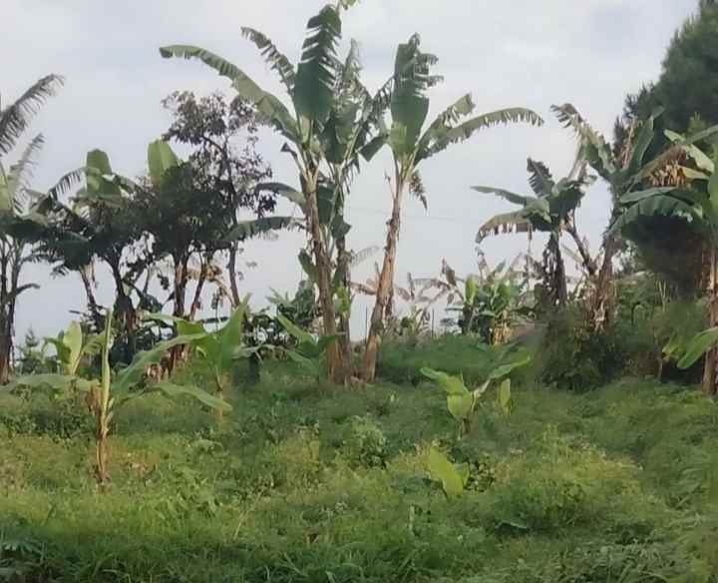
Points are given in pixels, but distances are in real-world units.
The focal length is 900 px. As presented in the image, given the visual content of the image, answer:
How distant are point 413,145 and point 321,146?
1.07 meters

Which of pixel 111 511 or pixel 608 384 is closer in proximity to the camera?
pixel 111 511

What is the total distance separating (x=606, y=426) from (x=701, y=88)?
4634 mm

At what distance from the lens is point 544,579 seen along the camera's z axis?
410 cm

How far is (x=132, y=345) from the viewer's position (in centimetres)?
1168

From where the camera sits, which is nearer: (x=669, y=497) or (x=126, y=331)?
(x=669, y=497)

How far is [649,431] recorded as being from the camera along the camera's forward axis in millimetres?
7535

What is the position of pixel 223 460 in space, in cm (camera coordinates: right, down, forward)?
(-105, 132, 697)

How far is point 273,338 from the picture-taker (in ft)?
43.2

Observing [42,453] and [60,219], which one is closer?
[42,453]

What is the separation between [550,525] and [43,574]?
2724 millimetres

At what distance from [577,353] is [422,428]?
3.31 metres

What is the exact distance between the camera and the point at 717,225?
318 inches

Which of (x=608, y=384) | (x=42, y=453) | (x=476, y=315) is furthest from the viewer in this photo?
(x=476, y=315)

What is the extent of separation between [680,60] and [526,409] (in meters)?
4.77

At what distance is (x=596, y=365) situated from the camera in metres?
10.8

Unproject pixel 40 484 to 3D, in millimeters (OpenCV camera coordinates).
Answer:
(-2287, 1385, 6430)

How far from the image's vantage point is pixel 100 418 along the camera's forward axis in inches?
251

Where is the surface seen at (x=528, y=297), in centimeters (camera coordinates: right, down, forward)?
(301, 12, 1595)

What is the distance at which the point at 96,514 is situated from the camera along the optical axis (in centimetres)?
497

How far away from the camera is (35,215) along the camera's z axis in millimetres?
10852

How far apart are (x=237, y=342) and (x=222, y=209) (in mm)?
3677

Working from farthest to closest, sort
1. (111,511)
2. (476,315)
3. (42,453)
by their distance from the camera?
(476,315) → (42,453) → (111,511)
